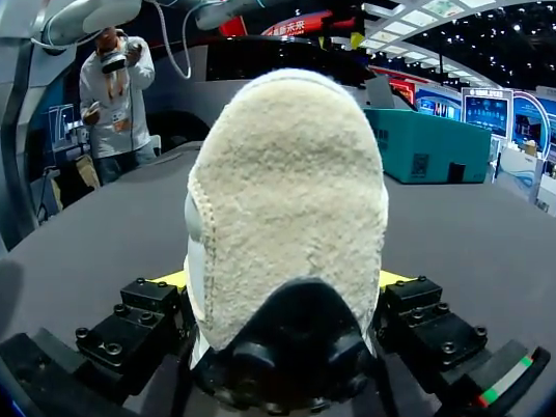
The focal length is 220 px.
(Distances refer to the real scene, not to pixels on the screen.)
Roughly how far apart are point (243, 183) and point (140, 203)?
0.980 feet

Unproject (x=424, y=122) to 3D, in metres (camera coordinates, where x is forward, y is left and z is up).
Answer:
(0.318, -0.272, 0.153)

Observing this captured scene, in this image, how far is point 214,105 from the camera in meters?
2.27

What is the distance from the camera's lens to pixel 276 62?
7.212ft

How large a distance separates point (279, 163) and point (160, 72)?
2990mm

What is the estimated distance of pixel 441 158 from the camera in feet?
1.14

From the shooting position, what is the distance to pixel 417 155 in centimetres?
34.5

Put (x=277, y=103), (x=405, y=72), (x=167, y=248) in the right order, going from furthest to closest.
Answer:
(x=405, y=72) → (x=167, y=248) → (x=277, y=103)

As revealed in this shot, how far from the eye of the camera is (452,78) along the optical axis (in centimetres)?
418.1

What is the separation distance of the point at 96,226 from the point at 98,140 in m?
0.98

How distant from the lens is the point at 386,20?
3.73m

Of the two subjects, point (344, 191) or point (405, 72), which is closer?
point (344, 191)

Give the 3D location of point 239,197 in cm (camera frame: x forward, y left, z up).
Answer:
(6.1, 1.1, 0.3)

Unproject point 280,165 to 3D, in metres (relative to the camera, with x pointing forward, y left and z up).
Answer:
(0.060, -0.001, 0.012)

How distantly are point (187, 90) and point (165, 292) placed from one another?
274.6 centimetres

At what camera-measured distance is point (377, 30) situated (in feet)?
13.51

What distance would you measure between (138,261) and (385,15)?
671.4cm

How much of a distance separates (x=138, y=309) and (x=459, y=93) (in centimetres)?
766.4

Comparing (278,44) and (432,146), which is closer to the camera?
(432,146)

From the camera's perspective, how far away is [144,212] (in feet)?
0.86

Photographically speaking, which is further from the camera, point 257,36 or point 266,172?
point 257,36

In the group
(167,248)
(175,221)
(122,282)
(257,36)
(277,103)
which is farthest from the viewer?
(257,36)

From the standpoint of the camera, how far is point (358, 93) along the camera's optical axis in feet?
7.62
